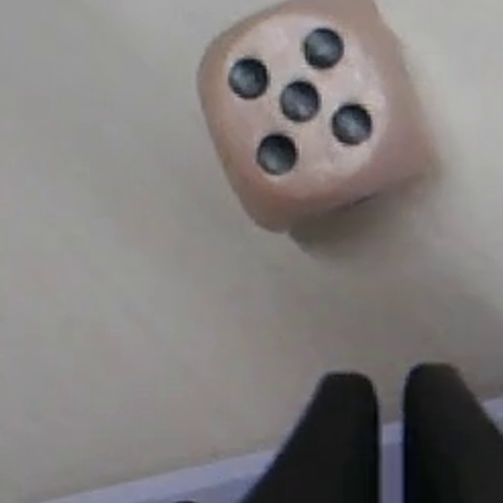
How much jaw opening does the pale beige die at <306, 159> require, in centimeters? My estimate is 2.9 cm.
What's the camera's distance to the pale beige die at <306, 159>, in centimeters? Roughly 14.0 cm.
